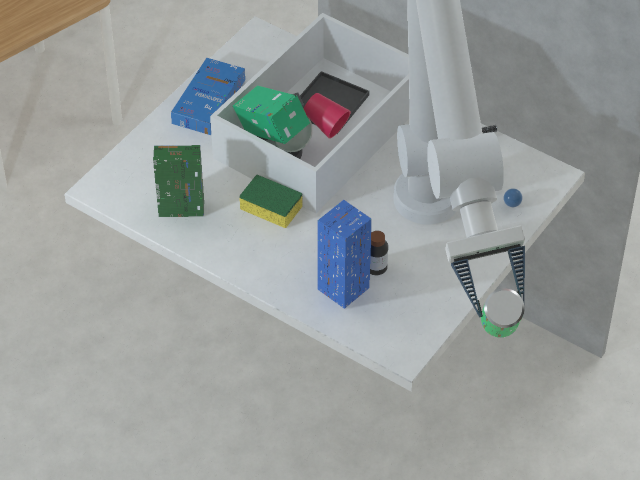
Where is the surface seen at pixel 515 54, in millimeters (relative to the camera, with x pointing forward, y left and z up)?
(3982, -427, 405)

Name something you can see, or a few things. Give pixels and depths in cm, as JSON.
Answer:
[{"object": "can", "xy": [502, 312], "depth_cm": 300.0}, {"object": "ball", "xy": [513, 197], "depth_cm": 360.1}]

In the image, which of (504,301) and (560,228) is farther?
(560,228)

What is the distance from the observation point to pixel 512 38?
155.72 inches

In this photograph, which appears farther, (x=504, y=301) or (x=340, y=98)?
(x=340, y=98)

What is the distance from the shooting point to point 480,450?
14.158 ft

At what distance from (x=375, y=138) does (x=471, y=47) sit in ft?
1.563

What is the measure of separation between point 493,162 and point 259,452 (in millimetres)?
1462

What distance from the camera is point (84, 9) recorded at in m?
4.658

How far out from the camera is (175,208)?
3592mm

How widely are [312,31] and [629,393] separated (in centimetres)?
127.3

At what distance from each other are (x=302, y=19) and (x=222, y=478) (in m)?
1.606

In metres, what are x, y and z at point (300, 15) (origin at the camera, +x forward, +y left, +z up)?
(5.327, 0.057, 0.656)

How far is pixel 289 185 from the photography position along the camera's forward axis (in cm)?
361.2

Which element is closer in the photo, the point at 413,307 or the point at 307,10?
the point at 413,307

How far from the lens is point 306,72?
12.713 ft

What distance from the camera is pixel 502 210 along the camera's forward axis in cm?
362.3

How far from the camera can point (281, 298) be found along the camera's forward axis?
3.474m
